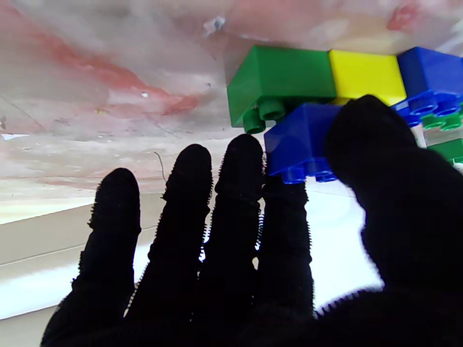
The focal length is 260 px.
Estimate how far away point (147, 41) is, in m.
0.088
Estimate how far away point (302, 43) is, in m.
0.096
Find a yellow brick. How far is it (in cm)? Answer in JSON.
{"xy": [365, 73], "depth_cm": 10.4}
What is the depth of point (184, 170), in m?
0.107
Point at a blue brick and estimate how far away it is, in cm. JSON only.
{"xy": [294, 138], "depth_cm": 9.6}
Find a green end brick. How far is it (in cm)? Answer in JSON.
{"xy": [281, 80], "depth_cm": 9.5}
